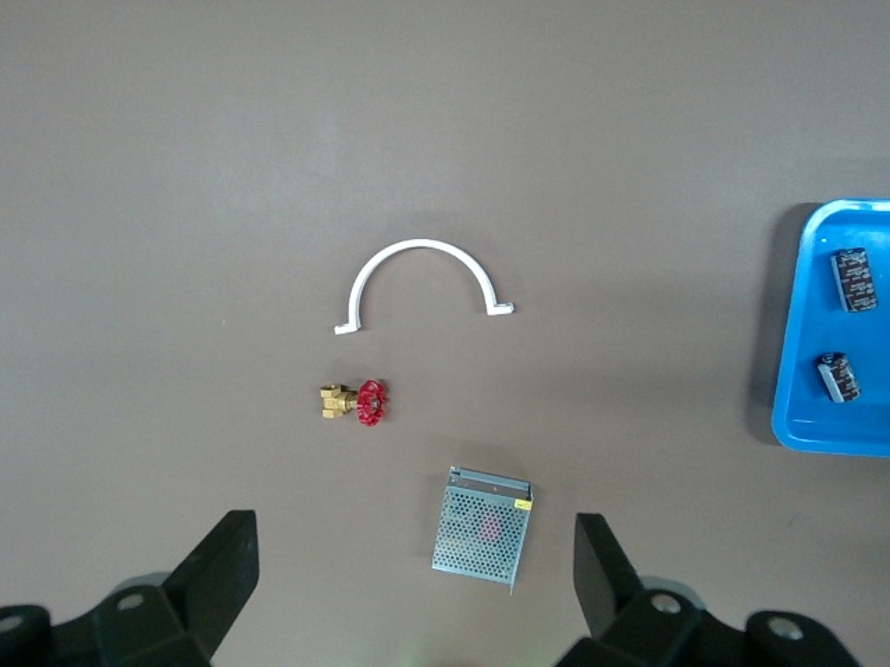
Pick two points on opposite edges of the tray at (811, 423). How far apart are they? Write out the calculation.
Real size ≈ 25.9 cm
Edge pixels: (830, 203), (830, 452)
Size in the image = 452 - 203 = 249 px
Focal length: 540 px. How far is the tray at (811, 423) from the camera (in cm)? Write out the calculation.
Depth = focal length × real size / size in the image = 540 × 25.9 / 249 = 56.2 cm
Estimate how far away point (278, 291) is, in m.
0.622
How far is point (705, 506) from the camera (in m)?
0.625
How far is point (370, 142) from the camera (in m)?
0.580
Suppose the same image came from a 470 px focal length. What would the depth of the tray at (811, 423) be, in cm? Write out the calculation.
Depth = focal length × real size / size in the image = 470 × 25.9 / 249 = 48.9 cm
